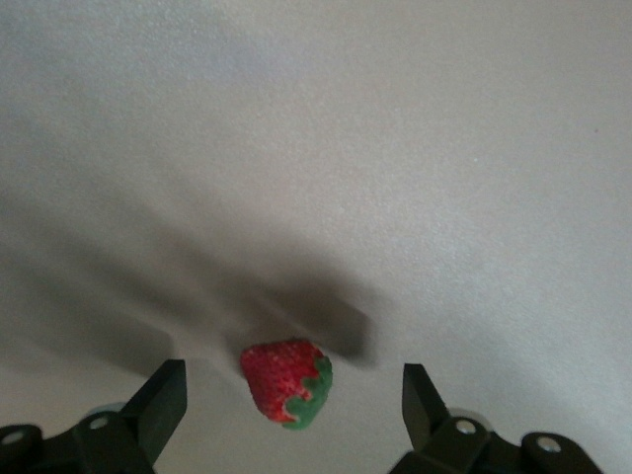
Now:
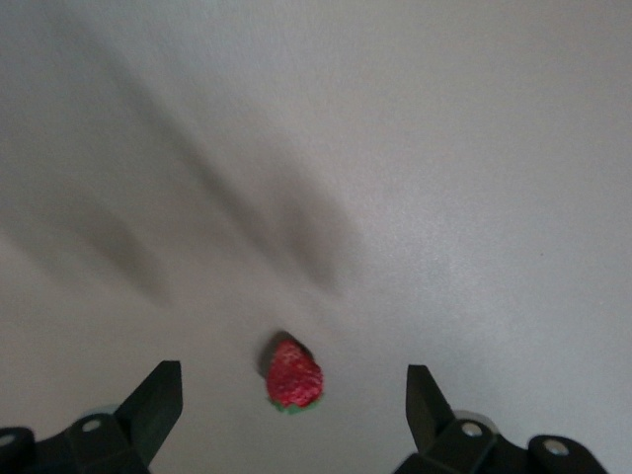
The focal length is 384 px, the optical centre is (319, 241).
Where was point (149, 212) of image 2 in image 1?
[43, 187]
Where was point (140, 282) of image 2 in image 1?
[59, 289]
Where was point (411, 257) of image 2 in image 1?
[420, 172]
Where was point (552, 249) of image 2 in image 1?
[609, 120]
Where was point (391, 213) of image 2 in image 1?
[379, 115]
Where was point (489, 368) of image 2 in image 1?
[557, 304]
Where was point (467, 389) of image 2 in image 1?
[534, 338]
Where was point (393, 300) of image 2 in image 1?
[410, 238]
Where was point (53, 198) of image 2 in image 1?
out of view
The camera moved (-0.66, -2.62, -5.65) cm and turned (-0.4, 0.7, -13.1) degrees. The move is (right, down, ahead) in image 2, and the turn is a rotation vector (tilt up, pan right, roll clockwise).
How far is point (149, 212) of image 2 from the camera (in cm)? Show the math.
Same point in image 1: (43, 187)
Lens distortion: small
Corrected for the turn = (43, 187) rotated by (0.4, -0.7, 13.1) degrees = (55, 121)
Parallax in x = 55 - 149 = -94 px
Pixels from centre = 55 - 319 = -264 px
Depth = (focal length * move right - pixels from centre * move ahead) / parallax = (384 * (-0.66) - (-264) * (-5.65)) / (-94) = (-253.44 - 1491.6) / (-94) = -1745.04 / (-94) = 18.6 cm
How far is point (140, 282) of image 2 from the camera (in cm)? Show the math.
Same point in image 1: (59, 289)
Lens distortion: small
Corrected for the turn = (59, 289) rotated by (0.4, -0.7, 13.1) degrees = (48, 226)
Parallax in x = 48 - 140 = -92 px
Pixels from centre = 48 - 319 = -271 px
Depth = (focal length * move right - pixels from centre * move ahead) / parallax = (384 * (-0.66) - (-271) * (-5.65)) / (-92) = (-253.44 - 1531.15) / (-92) = -1784.59 / (-92) = 19.4 cm
